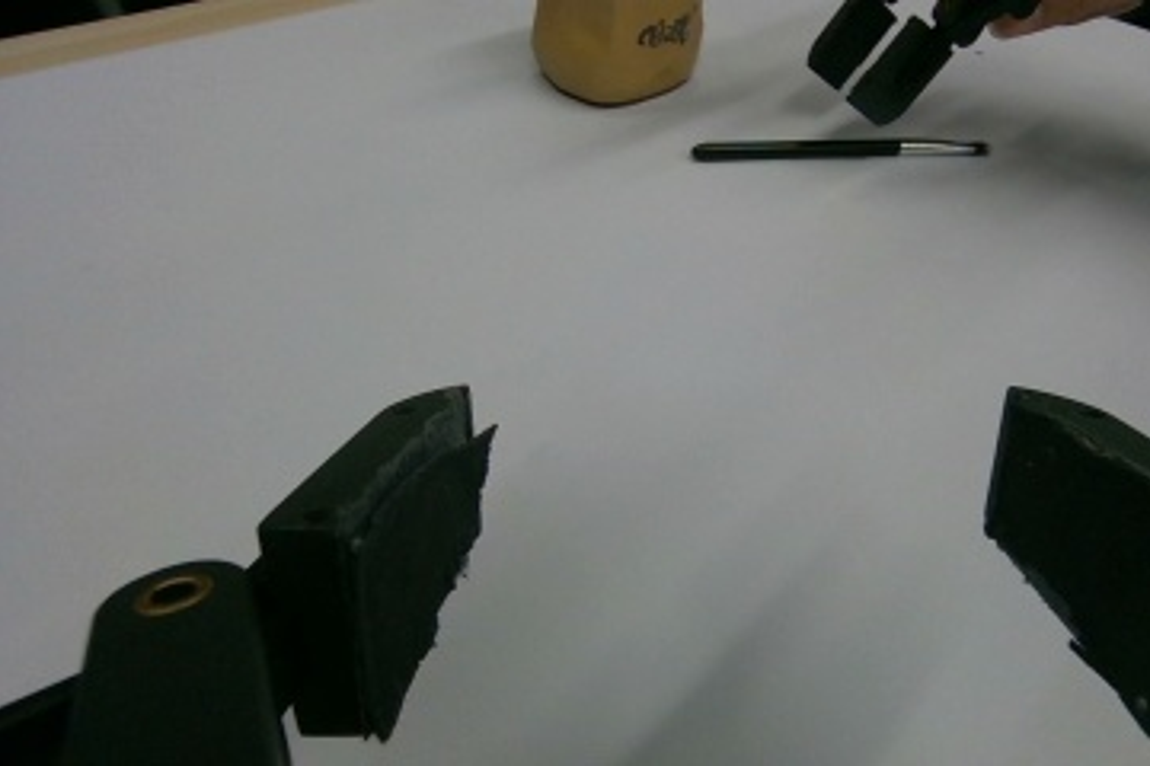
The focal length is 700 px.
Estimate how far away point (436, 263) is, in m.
0.250
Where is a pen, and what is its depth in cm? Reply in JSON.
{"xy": [835, 148], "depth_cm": 32.4}
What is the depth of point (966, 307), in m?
0.265
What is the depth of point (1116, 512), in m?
0.076
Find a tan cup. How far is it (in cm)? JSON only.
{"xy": [614, 46], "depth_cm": 31.1}
